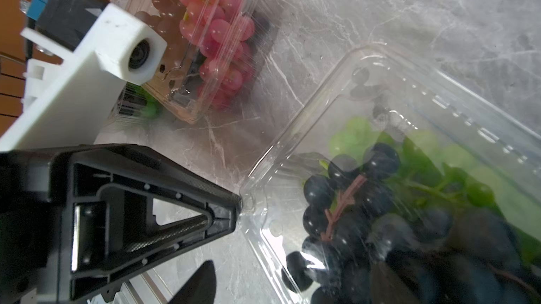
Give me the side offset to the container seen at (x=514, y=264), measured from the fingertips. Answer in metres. Right by 0.085 metres
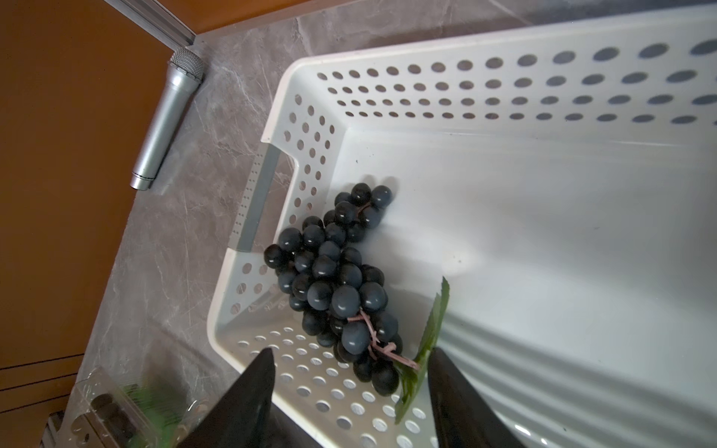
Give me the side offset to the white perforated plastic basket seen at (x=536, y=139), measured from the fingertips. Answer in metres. Right by 0.132 metres
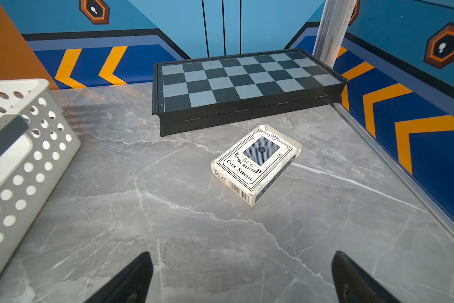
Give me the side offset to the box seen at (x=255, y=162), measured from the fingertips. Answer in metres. Right by 0.015 metres
